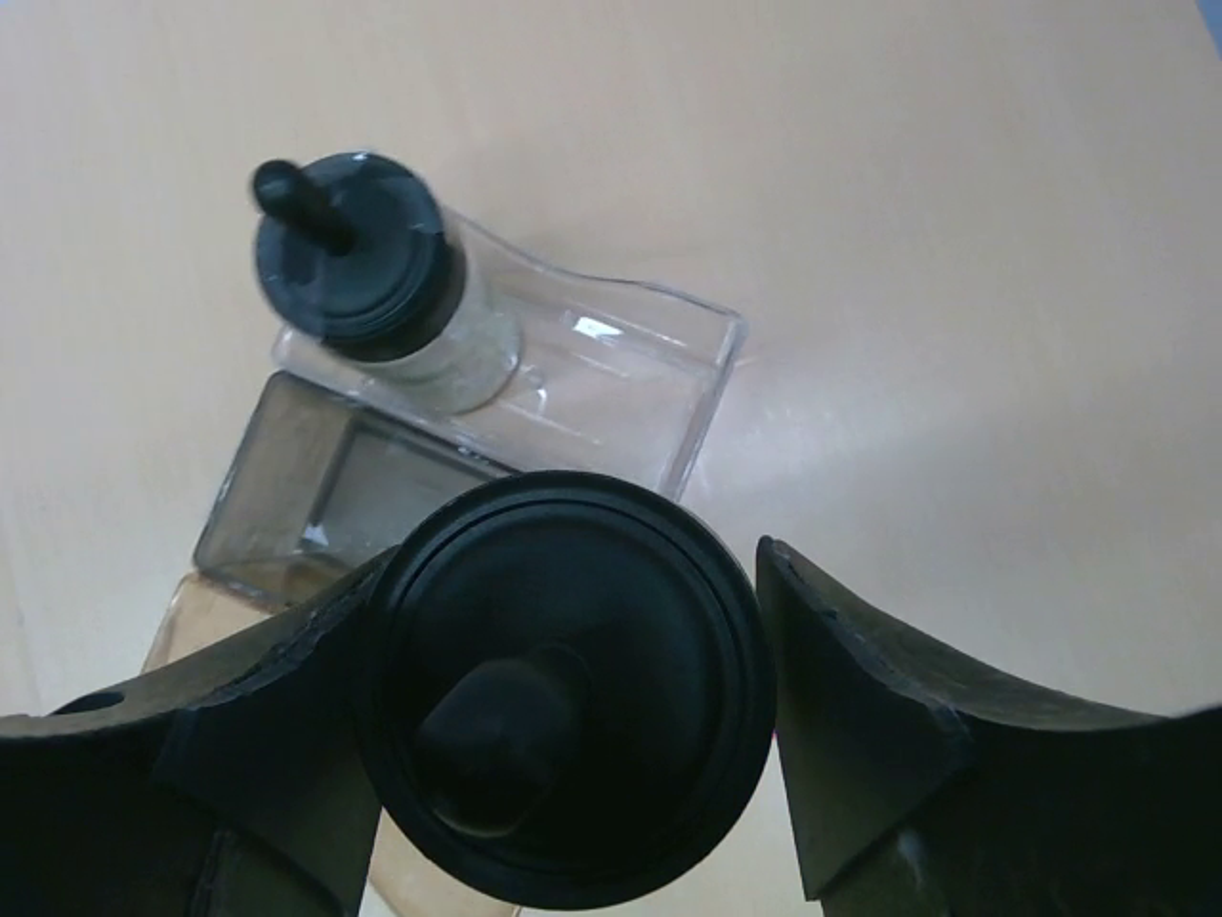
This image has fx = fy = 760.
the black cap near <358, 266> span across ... 6.3 cm.
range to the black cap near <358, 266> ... 22.8 cm.
